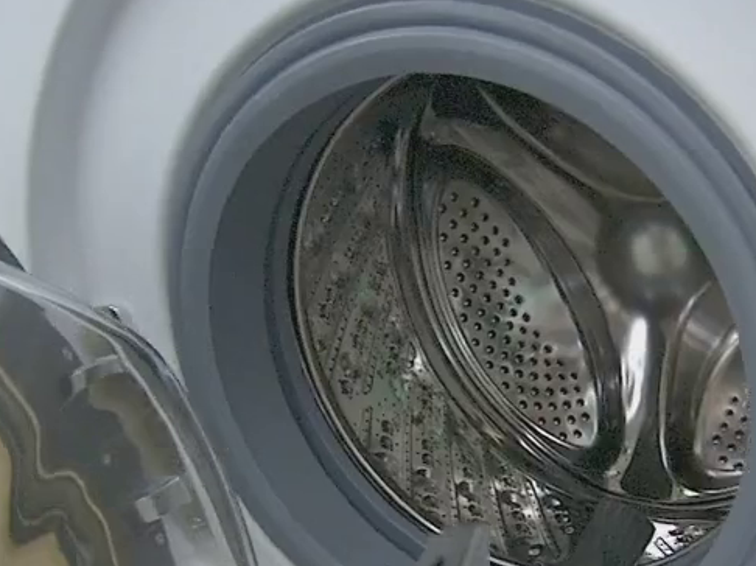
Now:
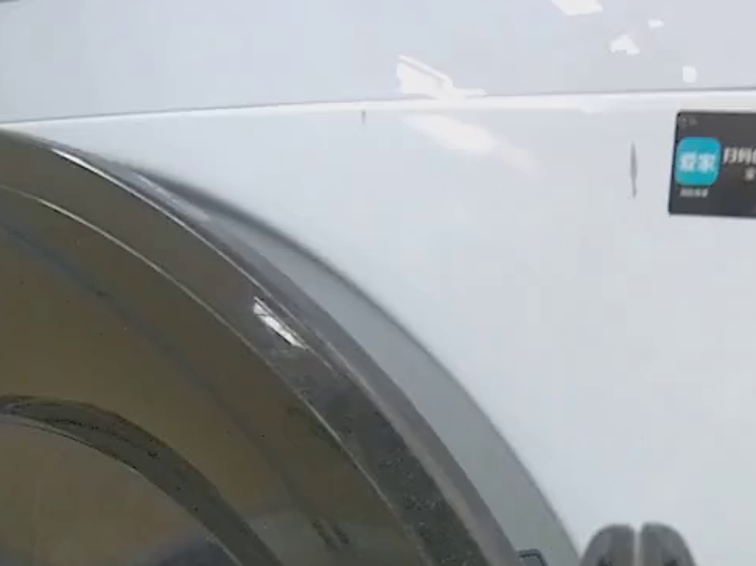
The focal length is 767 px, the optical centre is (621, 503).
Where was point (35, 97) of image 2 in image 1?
out of view
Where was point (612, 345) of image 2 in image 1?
out of view
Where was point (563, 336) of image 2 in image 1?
out of view
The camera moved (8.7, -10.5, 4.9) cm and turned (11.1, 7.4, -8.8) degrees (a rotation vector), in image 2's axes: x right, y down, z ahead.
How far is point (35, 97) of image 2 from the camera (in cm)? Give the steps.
Match in image 1: out of view, so can't triangulate
Depth ~ 23.3 cm
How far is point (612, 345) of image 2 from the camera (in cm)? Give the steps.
Match in image 1: out of view, so can't triangulate
Depth ~ 20.2 cm
